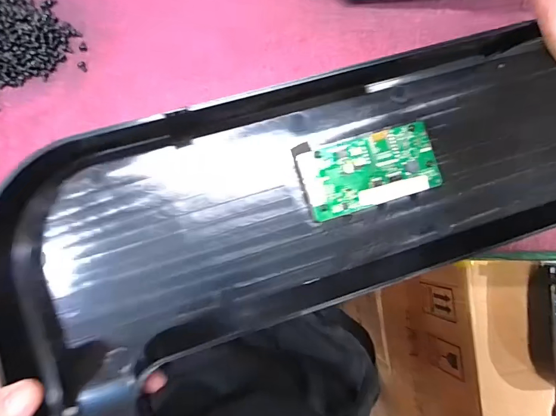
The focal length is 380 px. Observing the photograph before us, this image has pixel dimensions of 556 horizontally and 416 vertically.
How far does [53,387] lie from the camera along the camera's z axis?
0.22 m

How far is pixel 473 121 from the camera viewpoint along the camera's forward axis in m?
0.30

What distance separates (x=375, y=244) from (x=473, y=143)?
117 millimetres

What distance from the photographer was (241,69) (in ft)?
0.85

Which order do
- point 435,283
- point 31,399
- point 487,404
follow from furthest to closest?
point 435,283 → point 487,404 → point 31,399

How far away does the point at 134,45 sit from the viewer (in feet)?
0.81

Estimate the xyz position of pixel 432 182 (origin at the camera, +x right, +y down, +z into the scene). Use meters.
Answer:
(0.107, -0.018, 0.275)

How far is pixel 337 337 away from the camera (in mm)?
436

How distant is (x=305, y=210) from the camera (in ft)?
0.84

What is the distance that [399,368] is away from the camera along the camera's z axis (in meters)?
0.76

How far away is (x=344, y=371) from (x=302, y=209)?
257mm

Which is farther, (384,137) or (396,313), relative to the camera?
(396,313)

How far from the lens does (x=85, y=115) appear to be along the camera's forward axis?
239mm

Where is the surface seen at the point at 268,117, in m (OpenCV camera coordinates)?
(-0.007, -0.064, 0.262)

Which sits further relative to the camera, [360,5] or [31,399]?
[360,5]

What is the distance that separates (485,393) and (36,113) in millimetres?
634

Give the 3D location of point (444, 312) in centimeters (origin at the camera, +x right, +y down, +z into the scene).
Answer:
(25.5, 16.1, 61.5)

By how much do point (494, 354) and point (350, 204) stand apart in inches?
18.32

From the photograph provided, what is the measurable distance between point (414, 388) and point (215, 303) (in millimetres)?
605

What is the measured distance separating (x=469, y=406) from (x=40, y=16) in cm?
68.9

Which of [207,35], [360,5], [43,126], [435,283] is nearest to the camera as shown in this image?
[43,126]

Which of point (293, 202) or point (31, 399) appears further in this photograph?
point (293, 202)

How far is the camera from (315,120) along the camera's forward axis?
0.884 feet
